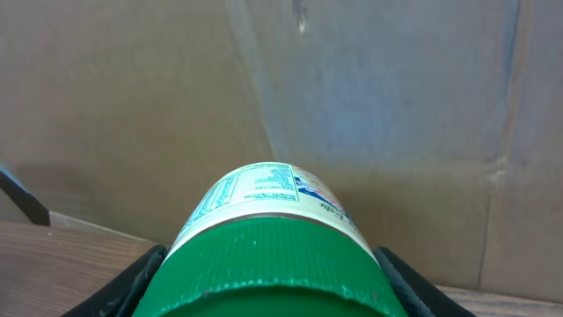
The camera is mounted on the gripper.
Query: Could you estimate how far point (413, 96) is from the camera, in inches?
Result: 6.6 inches
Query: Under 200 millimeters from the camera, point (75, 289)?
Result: No
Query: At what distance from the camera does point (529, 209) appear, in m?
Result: 0.181 meters
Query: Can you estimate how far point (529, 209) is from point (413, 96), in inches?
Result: 4.2 inches
